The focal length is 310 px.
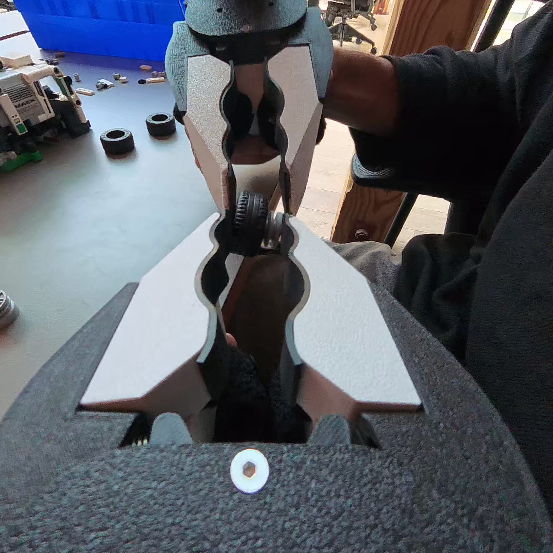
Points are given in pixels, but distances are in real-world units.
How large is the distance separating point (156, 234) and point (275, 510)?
0.675ft

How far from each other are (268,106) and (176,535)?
0.206m

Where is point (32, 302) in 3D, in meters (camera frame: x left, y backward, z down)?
(0.148, -0.180, 0.015)

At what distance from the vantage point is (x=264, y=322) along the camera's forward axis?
0.339m

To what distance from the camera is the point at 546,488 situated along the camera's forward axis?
15.9 cm

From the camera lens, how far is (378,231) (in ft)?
3.522

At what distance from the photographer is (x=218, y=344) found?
0.079 meters

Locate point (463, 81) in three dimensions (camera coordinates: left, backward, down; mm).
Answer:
(-175, -298, -186)

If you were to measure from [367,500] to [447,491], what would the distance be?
0.014 m

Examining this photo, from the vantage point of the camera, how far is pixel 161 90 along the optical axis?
390 mm

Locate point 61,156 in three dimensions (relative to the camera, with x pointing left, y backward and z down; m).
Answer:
(0.208, -0.278, -0.116)

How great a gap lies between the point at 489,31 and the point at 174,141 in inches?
21.47

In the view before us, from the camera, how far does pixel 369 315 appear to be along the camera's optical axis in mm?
87

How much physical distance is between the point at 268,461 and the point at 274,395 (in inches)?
4.11

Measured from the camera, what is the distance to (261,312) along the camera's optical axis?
1.119ft

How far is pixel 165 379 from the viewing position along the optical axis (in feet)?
0.221

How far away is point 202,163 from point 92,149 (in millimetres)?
209

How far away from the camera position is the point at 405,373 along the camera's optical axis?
7.3 centimetres
